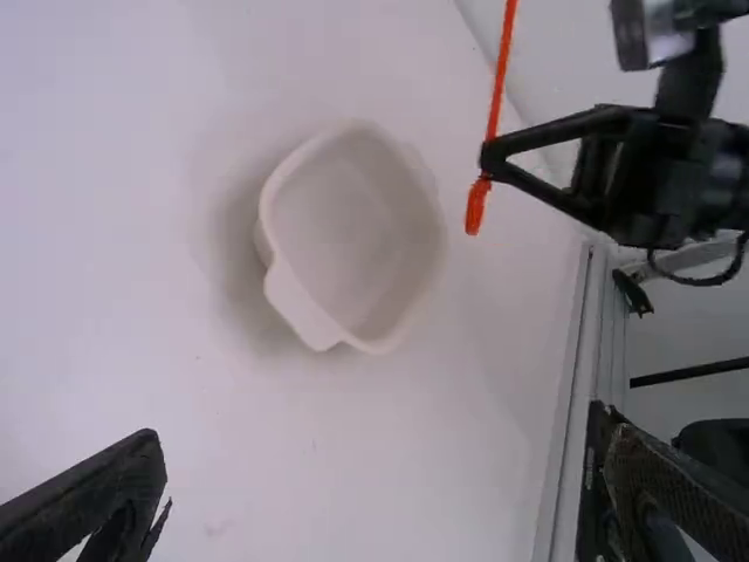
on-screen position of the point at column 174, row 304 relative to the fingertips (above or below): Above.
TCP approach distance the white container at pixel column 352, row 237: 28.9 cm.
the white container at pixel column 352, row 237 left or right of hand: Left.
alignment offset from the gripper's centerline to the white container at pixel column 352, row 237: Left by 2.7 cm, down by 5.9 cm.
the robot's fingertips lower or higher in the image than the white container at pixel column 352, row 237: Lower.
